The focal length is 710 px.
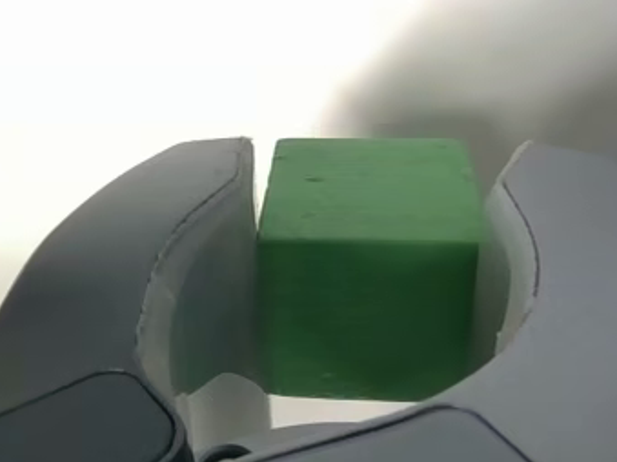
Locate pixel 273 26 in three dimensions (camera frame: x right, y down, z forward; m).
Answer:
(-0.010, -0.059, 0.202)

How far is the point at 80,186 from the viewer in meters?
0.24

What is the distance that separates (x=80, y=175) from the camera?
23.5 centimetres

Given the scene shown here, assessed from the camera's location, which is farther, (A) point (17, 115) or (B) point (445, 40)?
(A) point (17, 115)

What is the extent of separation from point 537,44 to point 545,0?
0.01m

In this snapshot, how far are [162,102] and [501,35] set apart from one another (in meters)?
0.10

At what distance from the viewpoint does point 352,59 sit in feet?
0.67

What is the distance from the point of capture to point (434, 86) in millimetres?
206

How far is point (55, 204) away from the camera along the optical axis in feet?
0.80

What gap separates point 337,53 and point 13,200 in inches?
4.95

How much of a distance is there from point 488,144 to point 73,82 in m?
0.13

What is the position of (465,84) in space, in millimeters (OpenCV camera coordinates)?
(44, -42, 205)

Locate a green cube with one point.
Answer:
(370, 268)

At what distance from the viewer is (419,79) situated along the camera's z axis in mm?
206

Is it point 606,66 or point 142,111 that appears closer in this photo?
point 606,66

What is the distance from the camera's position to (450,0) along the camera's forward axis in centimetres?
19.4

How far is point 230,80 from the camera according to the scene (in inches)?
8.35

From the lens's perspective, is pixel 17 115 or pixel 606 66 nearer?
pixel 606 66
